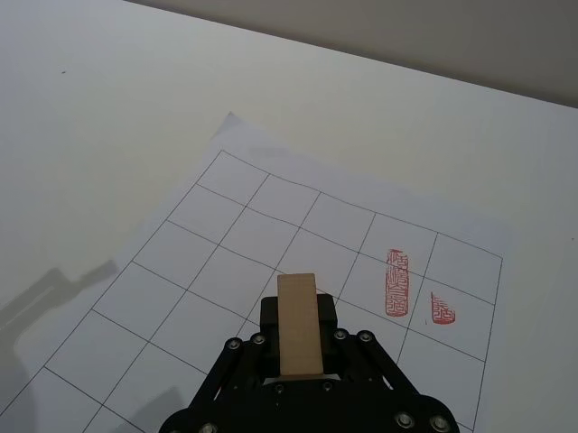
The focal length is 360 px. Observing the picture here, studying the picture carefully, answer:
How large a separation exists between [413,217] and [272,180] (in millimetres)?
96

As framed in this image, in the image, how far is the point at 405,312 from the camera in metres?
0.193

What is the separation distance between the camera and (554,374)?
0.178m

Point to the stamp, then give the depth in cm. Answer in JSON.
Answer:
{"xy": [298, 323], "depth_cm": 15.8}

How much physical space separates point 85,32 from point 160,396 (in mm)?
348

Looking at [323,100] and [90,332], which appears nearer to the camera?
[90,332]

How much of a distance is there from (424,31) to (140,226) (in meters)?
0.281

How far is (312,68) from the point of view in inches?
12.25

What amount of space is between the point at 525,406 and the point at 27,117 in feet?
1.236

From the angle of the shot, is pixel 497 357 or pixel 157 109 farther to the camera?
pixel 157 109

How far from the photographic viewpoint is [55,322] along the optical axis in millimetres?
186

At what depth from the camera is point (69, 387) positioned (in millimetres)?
168

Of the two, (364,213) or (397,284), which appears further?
(364,213)

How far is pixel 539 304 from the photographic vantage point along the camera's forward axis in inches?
7.79

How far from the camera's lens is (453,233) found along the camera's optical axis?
8.75 inches

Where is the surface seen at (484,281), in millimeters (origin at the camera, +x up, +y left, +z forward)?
(-38, -114, 205)

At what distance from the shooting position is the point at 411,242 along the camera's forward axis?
0.218m

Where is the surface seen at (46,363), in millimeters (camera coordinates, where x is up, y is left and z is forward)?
(-73, 119, 174)
